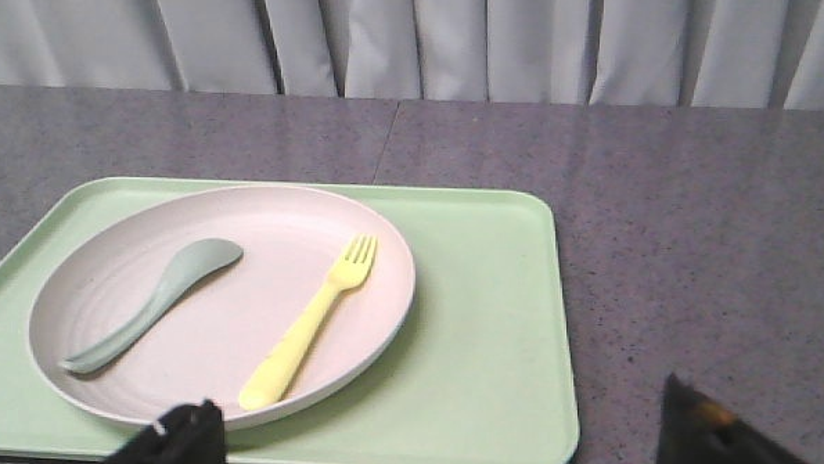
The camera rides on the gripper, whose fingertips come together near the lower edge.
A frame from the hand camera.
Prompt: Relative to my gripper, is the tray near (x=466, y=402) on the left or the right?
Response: right

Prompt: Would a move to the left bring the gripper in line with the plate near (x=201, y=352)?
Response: Yes

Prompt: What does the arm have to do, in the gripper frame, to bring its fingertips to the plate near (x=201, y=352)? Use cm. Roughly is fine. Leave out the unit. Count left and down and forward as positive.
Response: [14, 12, 26]

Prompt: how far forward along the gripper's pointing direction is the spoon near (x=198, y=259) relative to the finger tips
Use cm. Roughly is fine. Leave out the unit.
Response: 33

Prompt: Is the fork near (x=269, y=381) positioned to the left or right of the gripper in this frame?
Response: left

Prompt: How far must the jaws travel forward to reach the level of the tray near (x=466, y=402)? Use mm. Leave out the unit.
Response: 225

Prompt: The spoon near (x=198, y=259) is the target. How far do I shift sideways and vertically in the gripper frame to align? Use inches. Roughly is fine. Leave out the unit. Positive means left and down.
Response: [6, 3]

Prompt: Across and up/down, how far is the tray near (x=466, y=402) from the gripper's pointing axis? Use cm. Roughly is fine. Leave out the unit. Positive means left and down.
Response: [-2, 13]

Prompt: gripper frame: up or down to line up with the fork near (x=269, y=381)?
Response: down

